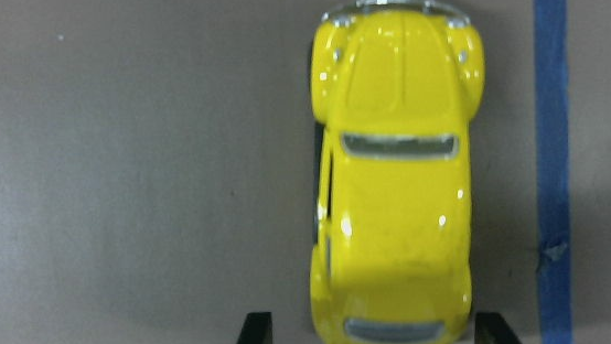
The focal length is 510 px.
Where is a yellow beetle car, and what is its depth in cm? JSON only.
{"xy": [397, 62], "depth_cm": 13.7}
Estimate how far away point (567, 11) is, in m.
0.164
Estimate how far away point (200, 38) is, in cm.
16.8
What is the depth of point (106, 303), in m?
0.177
